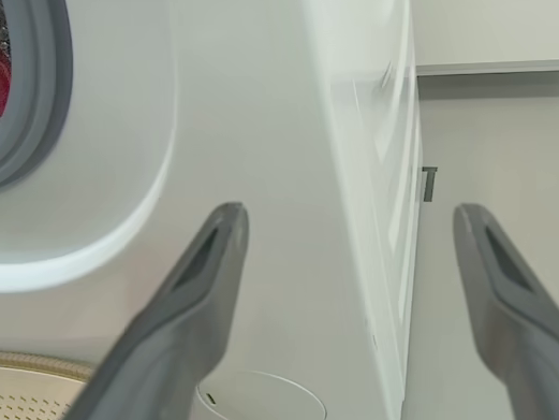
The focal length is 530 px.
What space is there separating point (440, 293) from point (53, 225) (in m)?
0.397

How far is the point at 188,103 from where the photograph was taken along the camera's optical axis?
253 millimetres

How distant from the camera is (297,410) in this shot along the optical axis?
1.372ft

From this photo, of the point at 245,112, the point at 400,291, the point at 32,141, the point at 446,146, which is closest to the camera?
the point at 245,112

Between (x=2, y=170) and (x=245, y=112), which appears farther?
(x=2, y=170)

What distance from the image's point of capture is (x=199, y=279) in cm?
8.8

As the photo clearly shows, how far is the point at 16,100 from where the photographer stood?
294 mm

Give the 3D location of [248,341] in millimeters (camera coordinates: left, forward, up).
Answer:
(22, 369, -91)

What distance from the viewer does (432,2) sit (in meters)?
0.760

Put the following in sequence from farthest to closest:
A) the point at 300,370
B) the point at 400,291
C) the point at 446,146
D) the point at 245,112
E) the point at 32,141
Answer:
the point at 446,146 → the point at 400,291 → the point at 300,370 → the point at 32,141 → the point at 245,112

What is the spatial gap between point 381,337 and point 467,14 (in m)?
0.582

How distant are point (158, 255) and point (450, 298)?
355mm

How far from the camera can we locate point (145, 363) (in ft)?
0.238

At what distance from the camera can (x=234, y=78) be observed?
0.788 feet

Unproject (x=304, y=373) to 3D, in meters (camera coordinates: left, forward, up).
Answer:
(-0.017, 0.382, -0.118)

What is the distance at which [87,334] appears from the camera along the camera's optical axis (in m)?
0.404

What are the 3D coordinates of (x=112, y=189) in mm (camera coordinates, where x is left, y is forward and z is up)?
(100, 324, 12)

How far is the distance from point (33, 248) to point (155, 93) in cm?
17.1

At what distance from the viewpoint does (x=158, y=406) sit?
68 millimetres

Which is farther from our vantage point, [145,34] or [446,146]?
[446,146]

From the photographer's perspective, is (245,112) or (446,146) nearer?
(245,112)

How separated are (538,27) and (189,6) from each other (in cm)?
68.6

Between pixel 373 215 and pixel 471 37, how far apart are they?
1.850 ft
